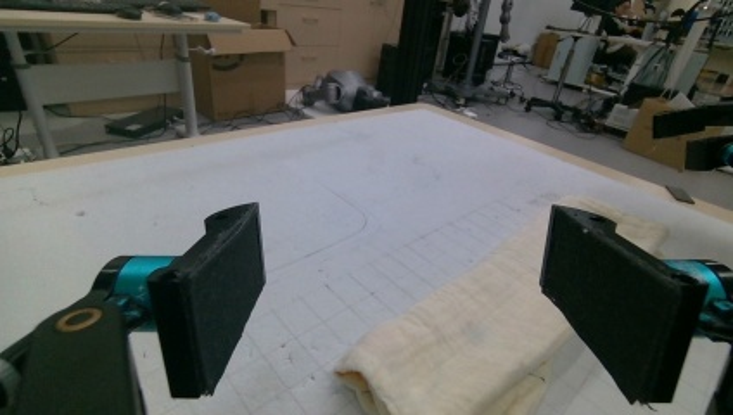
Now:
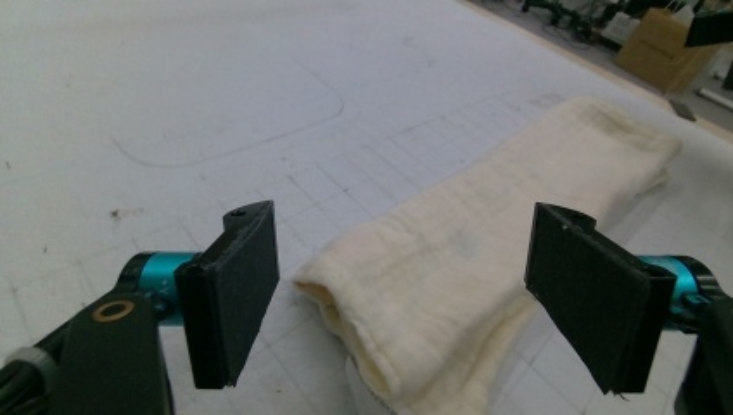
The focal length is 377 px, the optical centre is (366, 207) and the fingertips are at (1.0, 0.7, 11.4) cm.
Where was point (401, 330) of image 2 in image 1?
[424, 408]
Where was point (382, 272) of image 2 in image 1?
[406, 360]
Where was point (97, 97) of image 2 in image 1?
[176, 231]
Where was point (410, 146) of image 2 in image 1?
[424, 251]
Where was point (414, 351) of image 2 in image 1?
out of view
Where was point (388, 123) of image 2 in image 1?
[404, 233]
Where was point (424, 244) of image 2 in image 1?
[440, 335]
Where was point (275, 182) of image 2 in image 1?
[315, 290]
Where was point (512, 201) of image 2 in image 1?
[514, 293]
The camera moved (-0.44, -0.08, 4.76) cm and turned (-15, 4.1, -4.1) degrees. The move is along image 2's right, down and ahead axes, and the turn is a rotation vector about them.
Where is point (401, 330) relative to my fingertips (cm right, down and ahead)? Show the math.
Match in image 1: (424, 408)
Lens distortion: small
With the camera's turn undone = (424, 408) rotated by (15, -4.1, 4.1) degrees = (383, 296)
Parallax in y = 296 - 330 = -34 px
Pixels from centre = 296 - 207 = 89 px
Depth = (focal length × move down - pixels from centre × move ahead) / parallax = (377 × (-0.08) - 89 × 4.76) / (-34) = (-30.16 - 423.64) / (-34) = -453.8 / (-34) = 13.3 cm
Right of the camera = (x - centre x) × depth / focal length = (401 - 366) × 13.3 / 377 = 1.2 cm
Down from the camera = (y - centre y) × depth / focal length = (330 - 207) × 13.3 / 377 = 4.3 cm
Offset = (right, down, depth) - fingertips = (1.2, 4.3, 13.3) - (1.0, 0.7, 11.4) = (0.2, 3.6, 1.9) cm
Between the fingers? no
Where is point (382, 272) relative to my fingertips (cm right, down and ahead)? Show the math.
Match in image 1: (406, 360)
Lens distortion: small
With the camera's turn undone = (406, 360) rotated by (15, -4.1, 4.1) degrees = (370, 255)
Parallax in y = 255 - 272 = -17 px
Pixels from centre = 255 - 207 = 48 px
Depth = (focal length × move down - pixels from centre × move ahead) / parallax = (377 × (-0.08) - 48 × 4.76) / (-17) = (-30.16 - 228.48) / (-17) = -258.64 / (-17) = 15.2 cm
Right of the camera = (x - centre x) × depth / focal length = (382 - 366) × 15.2 / 377 = 0.6 cm
Down from the camera = (y - centre y) × depth / focal length = (272 - 207) × 15.2 / 377 = 2.6 cm
Offset = (right, down, depth) - fingertips = (0.6, 2.6, 15.2) - (1.0, 0.7, 11.4) = (-0.4, 1.9, 3.8) cm
Between the fingers? no
